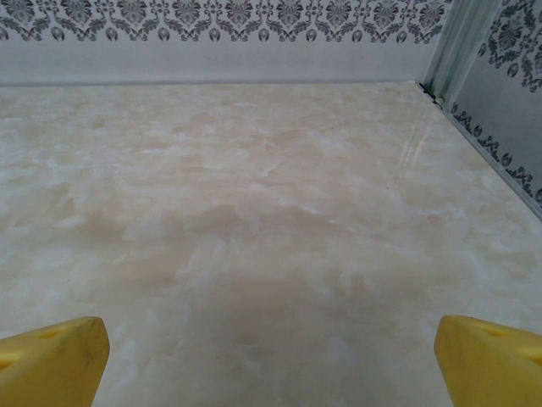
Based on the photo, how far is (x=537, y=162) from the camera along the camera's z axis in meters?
0.342

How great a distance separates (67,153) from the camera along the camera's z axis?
292 millimetres

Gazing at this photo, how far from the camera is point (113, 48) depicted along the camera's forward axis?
1.287ft

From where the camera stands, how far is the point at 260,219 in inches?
9.80

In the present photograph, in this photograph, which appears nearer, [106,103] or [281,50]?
[106,103]

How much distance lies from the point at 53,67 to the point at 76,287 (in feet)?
1.047

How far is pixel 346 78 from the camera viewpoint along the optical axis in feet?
1.478

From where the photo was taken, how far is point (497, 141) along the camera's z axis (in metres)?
0.392

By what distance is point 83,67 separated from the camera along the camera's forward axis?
396 mm

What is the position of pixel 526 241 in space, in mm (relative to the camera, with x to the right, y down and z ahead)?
(191, 26, 247)

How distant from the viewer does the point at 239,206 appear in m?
0.257

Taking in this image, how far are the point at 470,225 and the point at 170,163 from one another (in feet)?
0.818

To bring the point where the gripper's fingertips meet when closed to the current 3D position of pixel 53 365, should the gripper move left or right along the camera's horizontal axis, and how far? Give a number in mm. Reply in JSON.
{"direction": "left", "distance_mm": 48}

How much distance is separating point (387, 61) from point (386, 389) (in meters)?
0.413

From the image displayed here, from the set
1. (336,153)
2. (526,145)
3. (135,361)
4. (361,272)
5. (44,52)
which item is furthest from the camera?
(44,52)

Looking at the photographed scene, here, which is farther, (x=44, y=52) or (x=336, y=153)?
(x=44, y=52)

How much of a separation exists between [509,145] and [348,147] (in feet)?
0.670

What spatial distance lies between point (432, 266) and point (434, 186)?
3.49 inches

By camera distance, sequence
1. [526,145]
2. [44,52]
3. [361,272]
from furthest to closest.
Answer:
[44,52], [526,145], [361,272]

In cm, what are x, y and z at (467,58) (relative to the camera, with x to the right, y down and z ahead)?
(25.4, -19.2, 42.5)

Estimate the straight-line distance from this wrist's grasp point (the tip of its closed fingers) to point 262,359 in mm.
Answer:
96

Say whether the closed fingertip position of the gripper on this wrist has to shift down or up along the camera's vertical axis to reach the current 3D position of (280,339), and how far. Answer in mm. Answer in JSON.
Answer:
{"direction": "down", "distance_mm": 39}

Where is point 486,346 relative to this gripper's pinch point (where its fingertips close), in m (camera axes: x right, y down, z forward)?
(0.047, -0.004, -0.020)

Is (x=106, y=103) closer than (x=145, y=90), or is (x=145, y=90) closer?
(x=106, y=103)

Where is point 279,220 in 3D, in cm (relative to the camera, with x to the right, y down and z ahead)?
(0.6, 1.0, 24.9)

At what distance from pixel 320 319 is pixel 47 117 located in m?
0.327

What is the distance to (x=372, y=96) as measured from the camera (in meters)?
0.398
